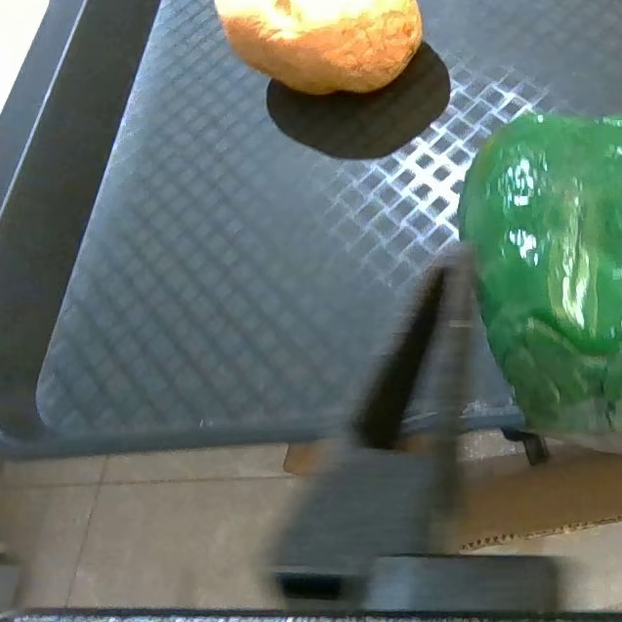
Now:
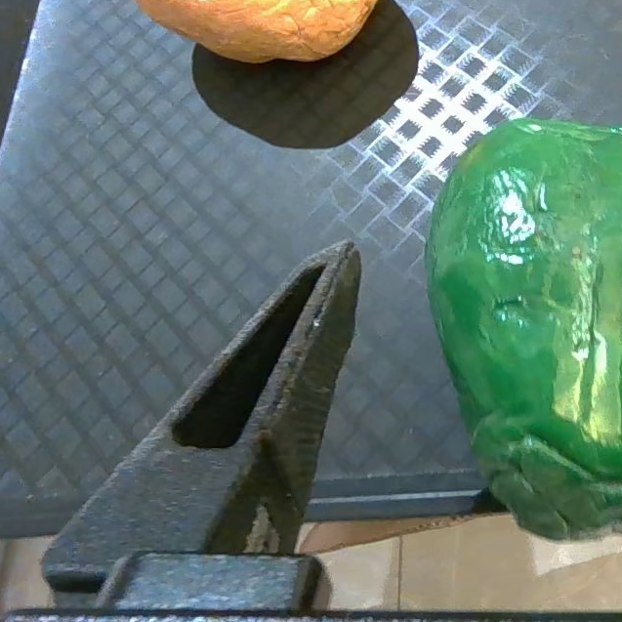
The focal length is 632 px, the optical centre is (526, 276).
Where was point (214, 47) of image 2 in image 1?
[289, 80]
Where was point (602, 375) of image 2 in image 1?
[584, 277]
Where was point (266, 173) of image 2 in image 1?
[324, 179]
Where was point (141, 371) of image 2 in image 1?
[217, 331]
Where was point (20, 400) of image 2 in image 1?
[117, 355]
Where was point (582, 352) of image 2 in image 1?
[570, 260]
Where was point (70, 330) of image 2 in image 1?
[160, 300]
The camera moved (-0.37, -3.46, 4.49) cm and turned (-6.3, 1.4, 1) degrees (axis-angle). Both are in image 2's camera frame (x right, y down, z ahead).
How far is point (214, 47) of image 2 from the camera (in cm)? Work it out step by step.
In image 1: (289, 80)
Lens distortion: small
With the camera's turn undone = (289, 80) rotated by (6.3, -1.4, -1) degrees = (257, 3)
Parallax in y = 3 - 47 = -44 px
Pixels from centre = 3 - 276 = -273 px
Depth = (focal length × move down - pixels from centre × move ahead) / parallax = (632 × (-3.46) - (-273) × 4.49) / (-44) = (-2186.72 - (-1225.77)) / (-44) = -960.95 / (-44) = 21.8 cm
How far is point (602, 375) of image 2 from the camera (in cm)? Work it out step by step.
In image 1: (584, 277)
Lens distortion: small
With the camera's turn undone = (584, 277) rotated by (6.3, -1.4, -1) degrees = (568, 206)
Parallax in y = 206 - 375 = -169 px
Pixels from centre = 206 - 276 = -70 px
Depth = (focal length × move down - pixels from centre × move ahead) / parallax = (632 × (-3.46) - (-70) × 4.49) / (-169) = (-2186.72 - (-314.3)) / (-169) = -1872.42 / (-169) = 11.1 cm
